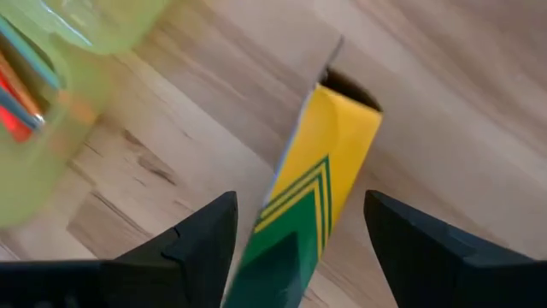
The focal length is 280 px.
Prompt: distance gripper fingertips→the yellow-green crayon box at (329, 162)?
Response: 21 millimeters

